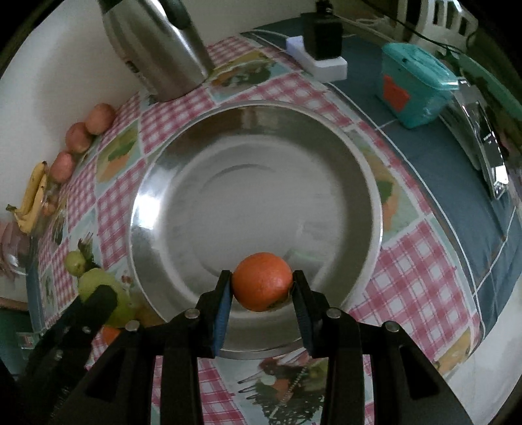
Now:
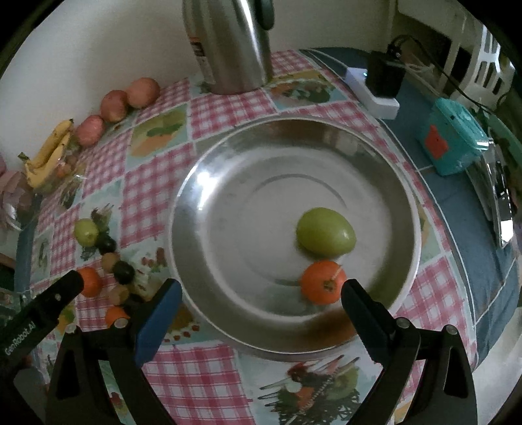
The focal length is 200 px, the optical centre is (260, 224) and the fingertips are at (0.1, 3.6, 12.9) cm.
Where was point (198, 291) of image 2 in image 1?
[163, 301]
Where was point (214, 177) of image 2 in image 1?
[160, 190]
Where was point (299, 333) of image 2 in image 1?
[262, 329]
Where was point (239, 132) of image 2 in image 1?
[174, 140]
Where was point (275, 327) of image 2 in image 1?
[238, 325]
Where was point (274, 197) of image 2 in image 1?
[220, 195]
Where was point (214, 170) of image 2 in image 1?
[159, 183]
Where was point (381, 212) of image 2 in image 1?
[334, 185]
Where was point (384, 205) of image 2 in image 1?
[335, 176]
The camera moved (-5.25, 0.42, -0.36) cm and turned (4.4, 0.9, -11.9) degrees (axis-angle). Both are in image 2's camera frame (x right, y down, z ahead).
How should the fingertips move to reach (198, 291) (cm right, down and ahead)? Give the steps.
In image 1: (163, 301)
Lens distortion: too large to triangulate
Estimated depth ≈ 15.5 cm
Right of the camera ≈ -5.1 cm
Down from the camera ≈ 5.5 cm
Offset = (right, down, depth) - fingertips = (-5.1, 5.5, 15.5) - (0.1, 3.6, 12.9) = (-5.2, 1.9, 2.6) cm
Is that point where the fingertips would close? no
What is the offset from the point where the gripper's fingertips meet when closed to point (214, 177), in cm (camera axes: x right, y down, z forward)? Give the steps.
In image 1: (160, 190)
Lens distortion: too large to triangulate
Estimated depth ≈ 20.5 cm
Right of the camera ≈ -4.8 cm
Down from the camera ≈ -5.0 cm
Offset = (right, down, depth) - fingertips = (-4.8, -5.0, 20.5) - (0.1, 3.6, 12.9) = (-4.9, -8.6, 7.6) cm
Is that point where the fingertips would close? no
